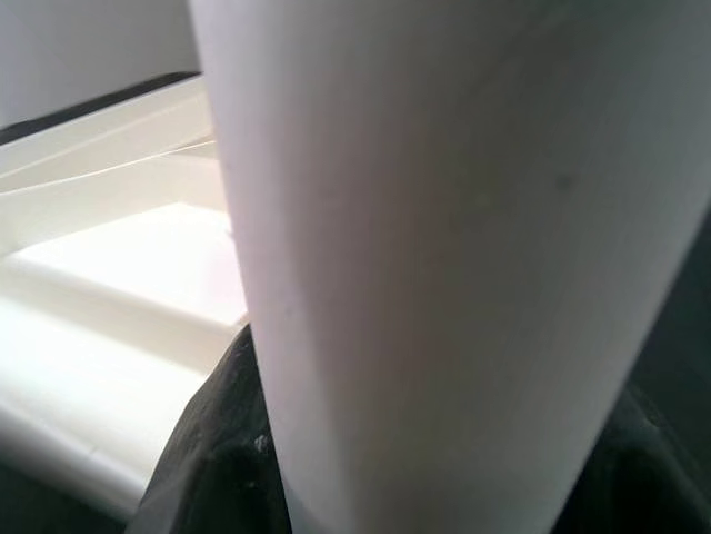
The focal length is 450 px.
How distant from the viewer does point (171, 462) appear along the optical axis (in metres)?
0.059

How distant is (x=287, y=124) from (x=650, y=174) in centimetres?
4.0

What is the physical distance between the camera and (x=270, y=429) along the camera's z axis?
0.198 ft

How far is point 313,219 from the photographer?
2.04 inches

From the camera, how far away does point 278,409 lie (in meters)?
0.063

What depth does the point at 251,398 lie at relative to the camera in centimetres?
6.2

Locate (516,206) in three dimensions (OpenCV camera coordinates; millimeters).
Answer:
(16, -6, 46)

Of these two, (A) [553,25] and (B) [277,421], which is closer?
(A) [553,25]

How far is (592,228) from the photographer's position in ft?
0.161

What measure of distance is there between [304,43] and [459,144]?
1.7cm

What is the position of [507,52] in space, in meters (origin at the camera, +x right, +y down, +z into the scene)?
(0.014, -0.019, 0.040)

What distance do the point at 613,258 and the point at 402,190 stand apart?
28 mm

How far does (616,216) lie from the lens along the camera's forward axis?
0.050m

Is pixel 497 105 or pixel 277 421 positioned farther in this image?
pixel 277 421

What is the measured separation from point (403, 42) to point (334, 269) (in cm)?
2.5

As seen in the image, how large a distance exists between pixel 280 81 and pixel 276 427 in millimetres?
45

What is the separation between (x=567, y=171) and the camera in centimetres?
4.5

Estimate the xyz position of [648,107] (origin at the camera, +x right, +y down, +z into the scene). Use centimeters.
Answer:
(2.9, -1.6, 4.5)

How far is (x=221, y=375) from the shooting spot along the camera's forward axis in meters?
0.065
